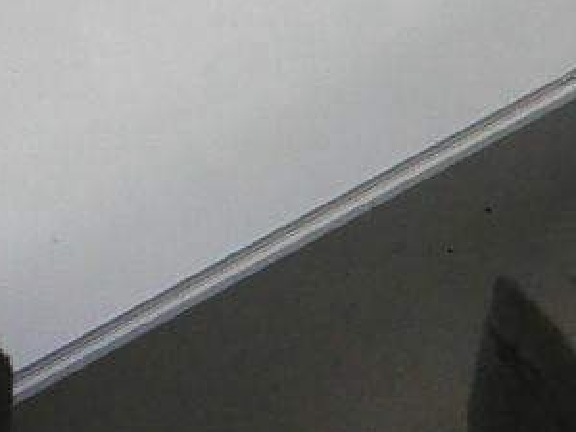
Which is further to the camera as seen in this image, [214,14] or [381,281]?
[381,281]

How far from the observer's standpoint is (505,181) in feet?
3.77

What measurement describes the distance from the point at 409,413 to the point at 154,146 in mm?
766

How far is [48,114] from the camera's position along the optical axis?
347mm

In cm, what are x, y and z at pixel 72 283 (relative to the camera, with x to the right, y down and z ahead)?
(-9.4, 2.9, 40.6)

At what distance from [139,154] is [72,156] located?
0.03 meters

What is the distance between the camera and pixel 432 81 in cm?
42.1

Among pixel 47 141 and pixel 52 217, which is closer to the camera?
pixel 47 141

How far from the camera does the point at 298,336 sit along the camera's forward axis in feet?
3.62

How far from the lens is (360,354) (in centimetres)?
109.7

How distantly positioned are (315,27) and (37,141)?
118mm

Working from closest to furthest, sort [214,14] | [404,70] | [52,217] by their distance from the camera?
[214,14] < [52,217] < [404,70]

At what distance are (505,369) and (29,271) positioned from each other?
314 mm

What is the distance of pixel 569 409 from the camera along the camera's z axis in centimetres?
9.4

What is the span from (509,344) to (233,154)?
299mm

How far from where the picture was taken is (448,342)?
3.604 feet

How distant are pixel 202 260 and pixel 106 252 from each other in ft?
0.16

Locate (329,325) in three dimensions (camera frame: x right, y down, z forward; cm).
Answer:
(4.8, 12.7, 110.6)

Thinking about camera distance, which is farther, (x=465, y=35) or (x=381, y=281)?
(x=381, y=281)

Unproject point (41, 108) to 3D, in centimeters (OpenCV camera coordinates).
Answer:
(-9.1, -4.0, 34.4)

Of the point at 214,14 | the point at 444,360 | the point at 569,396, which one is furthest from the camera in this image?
the point at 444,360

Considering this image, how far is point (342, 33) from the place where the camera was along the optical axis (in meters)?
0.38

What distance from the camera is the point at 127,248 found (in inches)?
16.03
